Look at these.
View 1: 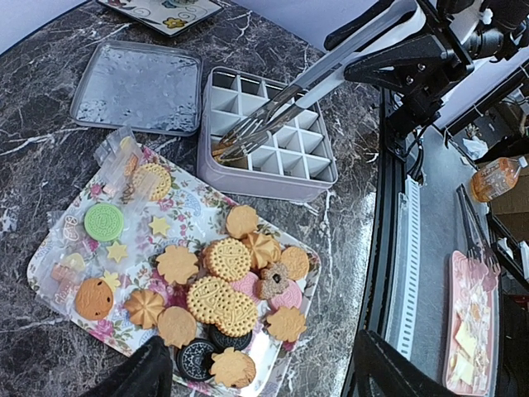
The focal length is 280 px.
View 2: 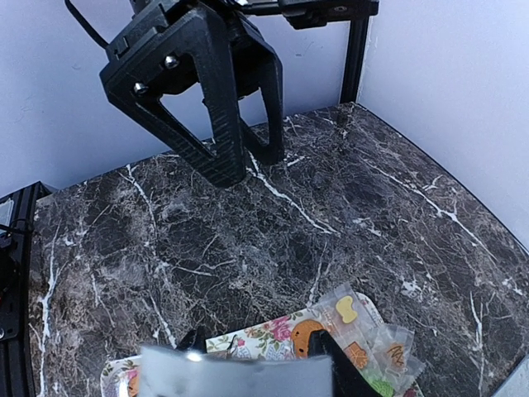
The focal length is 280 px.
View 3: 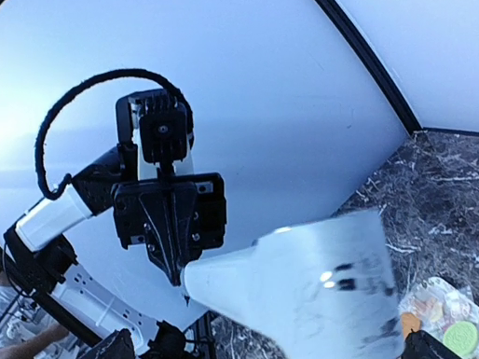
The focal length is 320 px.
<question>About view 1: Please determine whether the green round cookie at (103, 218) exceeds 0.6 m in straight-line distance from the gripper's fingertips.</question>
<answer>no</answer>
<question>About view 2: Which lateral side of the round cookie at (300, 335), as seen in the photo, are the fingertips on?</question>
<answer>left</answer>
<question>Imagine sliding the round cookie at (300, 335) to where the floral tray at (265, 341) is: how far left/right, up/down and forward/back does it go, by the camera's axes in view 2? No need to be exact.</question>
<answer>0.03 m left; 0.01 m down; 0.00 m forward</answer>
